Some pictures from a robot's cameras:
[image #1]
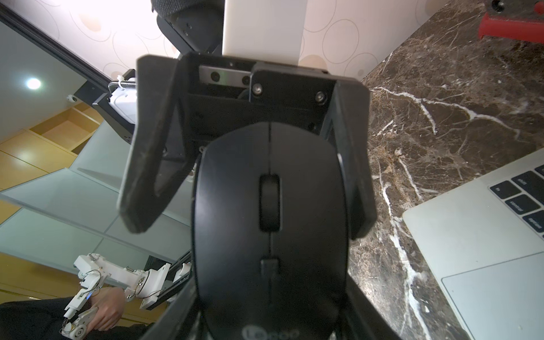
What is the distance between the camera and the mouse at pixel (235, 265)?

6.7 centimetres or so.

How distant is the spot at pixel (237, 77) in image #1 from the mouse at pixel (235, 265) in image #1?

It comes to 10.2 centimetres.

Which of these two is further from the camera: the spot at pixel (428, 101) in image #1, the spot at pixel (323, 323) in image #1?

It's the spot at pixel (428, 101) in image #1.

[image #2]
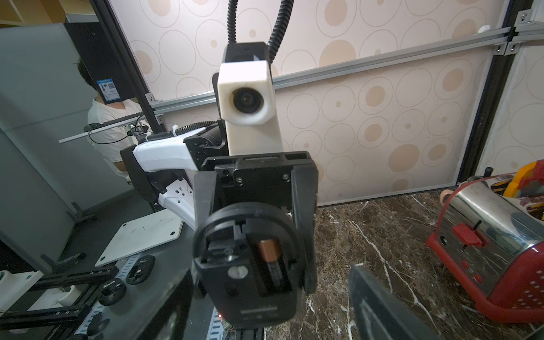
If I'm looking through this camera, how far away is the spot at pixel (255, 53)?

Looks like 12.1 centimetres.

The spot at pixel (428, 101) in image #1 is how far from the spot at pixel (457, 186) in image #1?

They're about 17.1 centimetres apart.

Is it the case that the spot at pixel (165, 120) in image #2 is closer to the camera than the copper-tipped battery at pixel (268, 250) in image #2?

nope

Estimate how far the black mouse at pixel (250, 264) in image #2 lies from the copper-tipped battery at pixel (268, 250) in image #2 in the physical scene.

The distance is about 1.1 centimetres.

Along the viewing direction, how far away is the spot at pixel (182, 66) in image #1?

10.7 centimetres from the camera.

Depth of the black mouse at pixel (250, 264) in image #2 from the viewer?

Its depth is about 9.8 centimetres.

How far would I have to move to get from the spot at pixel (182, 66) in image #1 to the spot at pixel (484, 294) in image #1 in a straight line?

It comes to 31.4 centimetres.

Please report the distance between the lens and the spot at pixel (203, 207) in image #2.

Close to 13.5 centimetres.

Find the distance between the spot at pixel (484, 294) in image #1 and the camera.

Close to 18.5 centimetres.

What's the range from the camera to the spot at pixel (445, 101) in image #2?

The spot at pixel (445, 101) in image #2 sits about 59.6 centimetres away.

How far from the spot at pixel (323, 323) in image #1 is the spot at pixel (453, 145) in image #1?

That's roughly 33.1 centimetres.

